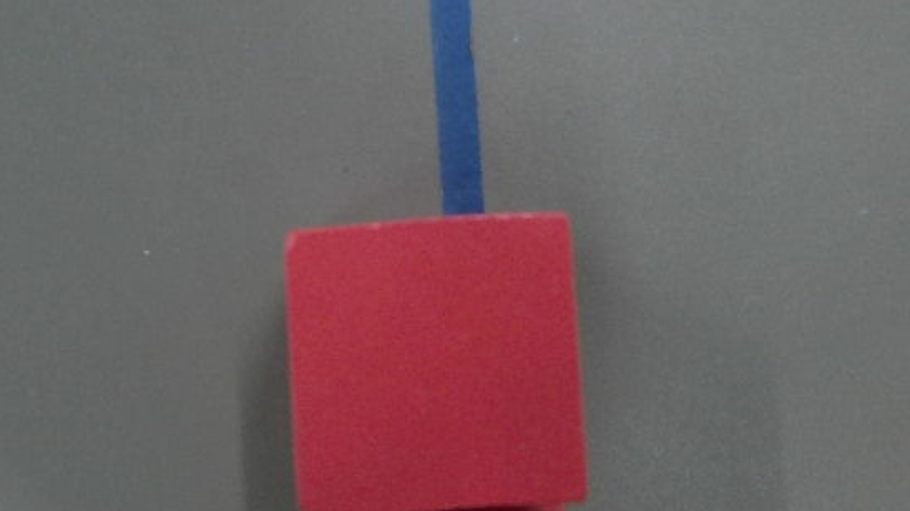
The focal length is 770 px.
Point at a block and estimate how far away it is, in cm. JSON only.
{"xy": [435, 375], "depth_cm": 13.2}
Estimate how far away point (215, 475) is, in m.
0.18
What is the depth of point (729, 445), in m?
0.18
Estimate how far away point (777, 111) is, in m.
0.18
